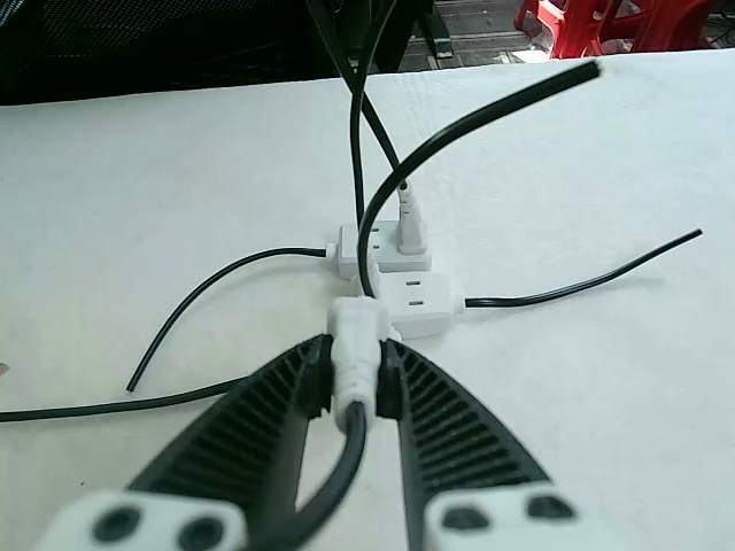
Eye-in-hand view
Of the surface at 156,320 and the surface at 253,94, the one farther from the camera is the surface at 253,94.
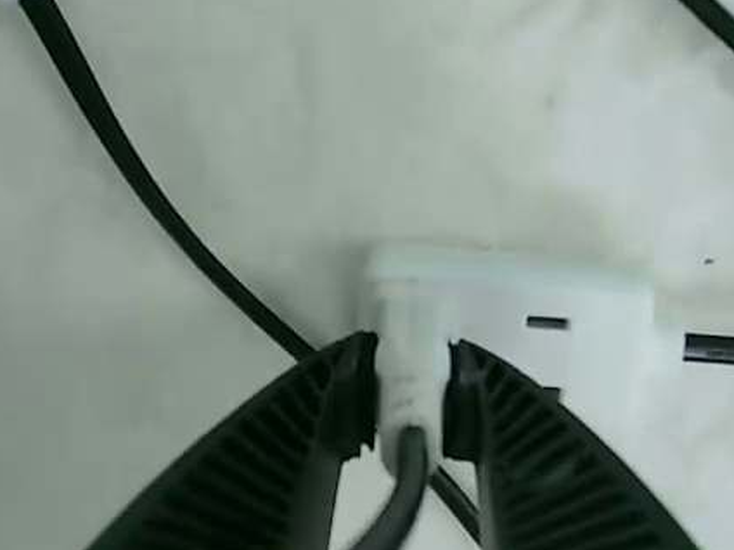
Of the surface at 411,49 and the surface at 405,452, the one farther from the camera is the surface at 411,49.
